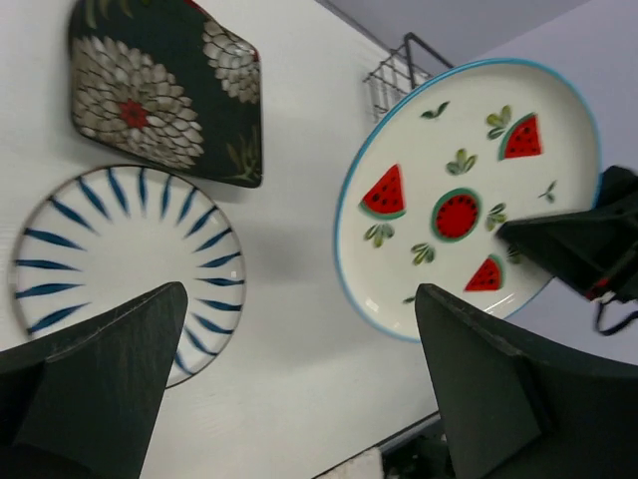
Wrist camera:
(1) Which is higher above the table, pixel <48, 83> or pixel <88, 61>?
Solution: Pixel <88, 61> is higher.
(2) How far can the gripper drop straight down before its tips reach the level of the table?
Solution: The tips are 24.7 cm up.
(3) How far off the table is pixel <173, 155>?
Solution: Its height is 3.1 cm.
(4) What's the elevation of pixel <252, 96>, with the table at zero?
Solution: Its height is 3.4 cm.
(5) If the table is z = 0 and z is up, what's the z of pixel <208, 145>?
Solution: It's 2.6 cm up.
